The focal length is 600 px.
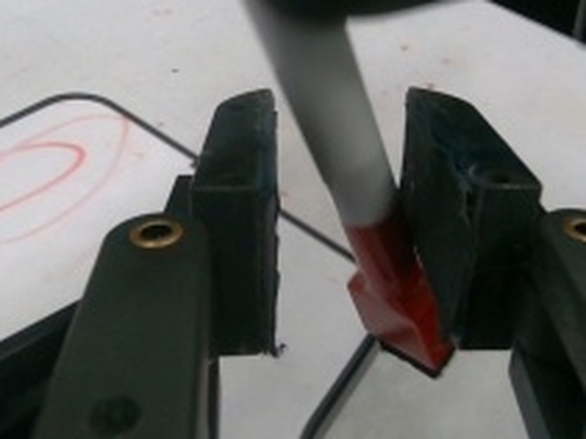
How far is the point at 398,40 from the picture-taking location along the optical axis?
0.360 metres

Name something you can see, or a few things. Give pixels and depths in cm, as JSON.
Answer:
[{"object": "red scribble", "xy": [1, 193], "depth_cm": 20.8}]

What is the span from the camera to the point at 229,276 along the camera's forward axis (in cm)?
8.3

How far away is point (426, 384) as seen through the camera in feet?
0.645

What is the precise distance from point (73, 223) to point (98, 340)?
6.05 inches

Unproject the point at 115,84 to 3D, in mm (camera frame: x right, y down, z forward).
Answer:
(-79, -60, 269)

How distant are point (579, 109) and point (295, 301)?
241mm

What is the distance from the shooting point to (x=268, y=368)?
185 millimetres

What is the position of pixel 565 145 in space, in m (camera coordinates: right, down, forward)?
(0.146, -0.040, 0.317)

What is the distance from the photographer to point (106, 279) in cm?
7.1

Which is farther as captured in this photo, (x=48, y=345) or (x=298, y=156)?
(x=298, y=156)

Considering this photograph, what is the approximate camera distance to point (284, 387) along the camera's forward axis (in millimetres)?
181

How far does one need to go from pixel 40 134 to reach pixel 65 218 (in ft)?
0.150

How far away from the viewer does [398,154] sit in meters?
0.280

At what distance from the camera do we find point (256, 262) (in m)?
0.083

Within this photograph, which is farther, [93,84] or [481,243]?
[93,84]

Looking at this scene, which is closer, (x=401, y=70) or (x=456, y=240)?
(x=456, y=240)

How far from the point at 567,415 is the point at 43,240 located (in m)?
0.169
